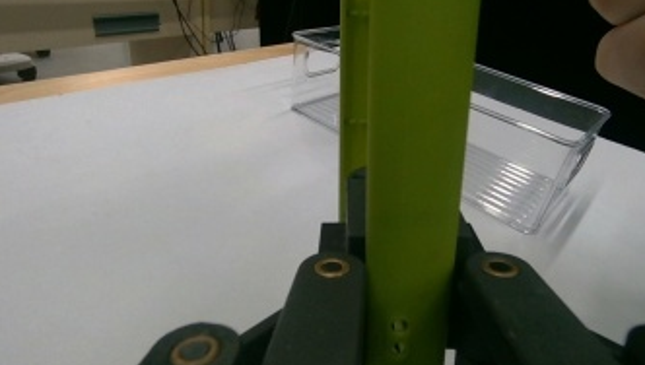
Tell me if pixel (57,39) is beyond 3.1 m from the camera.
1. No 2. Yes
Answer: 1
